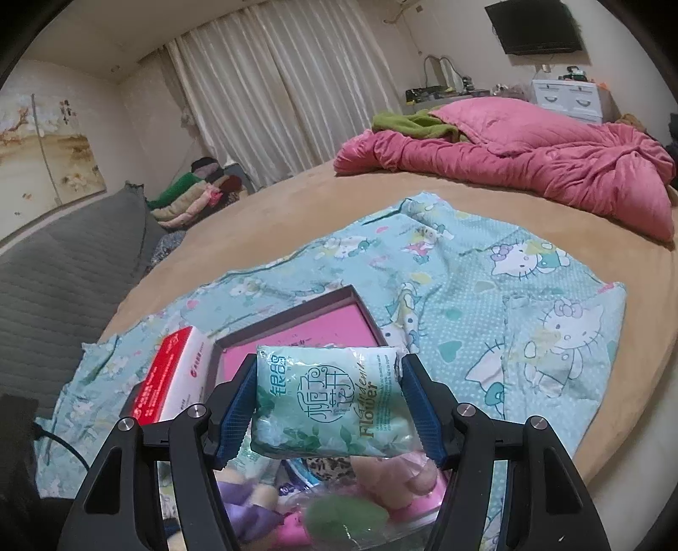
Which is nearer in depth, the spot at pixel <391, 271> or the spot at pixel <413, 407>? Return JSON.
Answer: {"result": "spot at pixel <413, 407>"}
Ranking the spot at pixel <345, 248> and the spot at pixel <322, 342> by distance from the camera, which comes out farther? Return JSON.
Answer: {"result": "spot at pixel <345, 248>"}
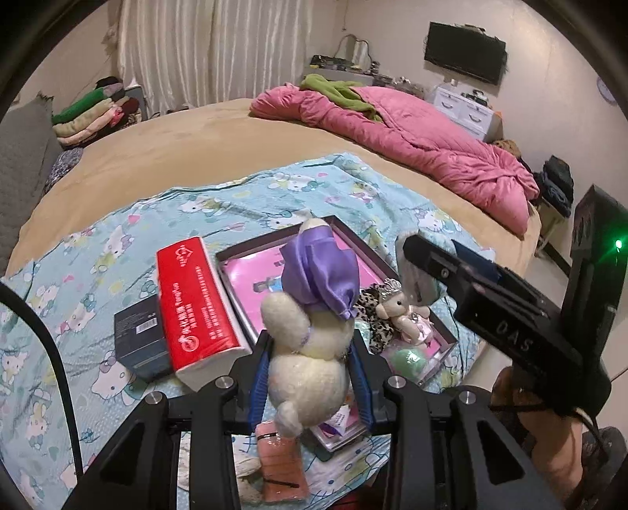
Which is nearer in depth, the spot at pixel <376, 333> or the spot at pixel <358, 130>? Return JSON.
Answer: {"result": "spot at pixel <376, 333>"}
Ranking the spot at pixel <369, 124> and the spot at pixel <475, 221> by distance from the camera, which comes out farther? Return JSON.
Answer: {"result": "spot at pixel <369, 124>"}
